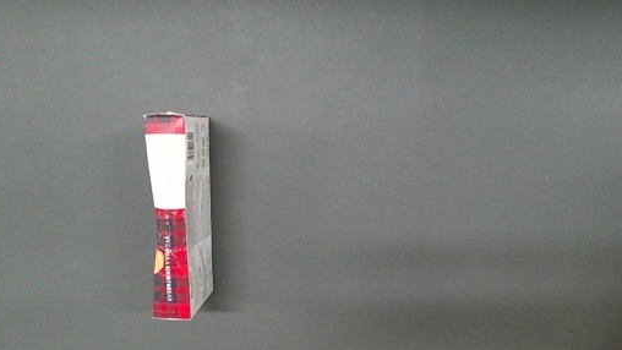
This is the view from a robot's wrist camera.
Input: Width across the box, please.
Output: 5.8cm
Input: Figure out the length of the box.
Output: 21.2cm
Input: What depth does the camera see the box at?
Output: 43.4cm
